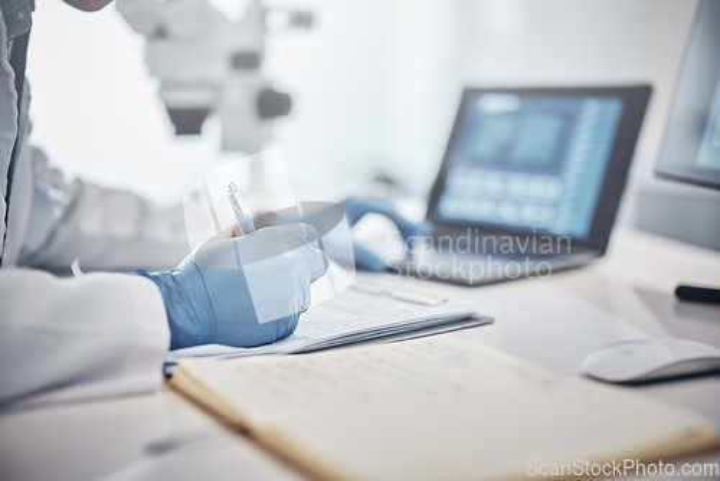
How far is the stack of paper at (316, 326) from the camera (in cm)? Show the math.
Edge pixels: (168, 357), (471, 306)
True span ≈ 32.0 cm
Span in the image = sqrt((471 - 168)^2 + (357 - 306)^2) = 307 px
Focal length ≈ 670 px
Depth = focal length * true span / span in the image = 670 * 32.0 / 307 = 69.8 cm
